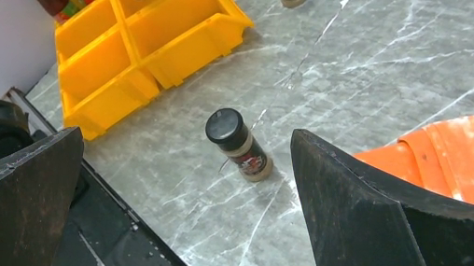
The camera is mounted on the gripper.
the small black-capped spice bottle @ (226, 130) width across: 3 cm
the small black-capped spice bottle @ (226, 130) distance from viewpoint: 37 cm
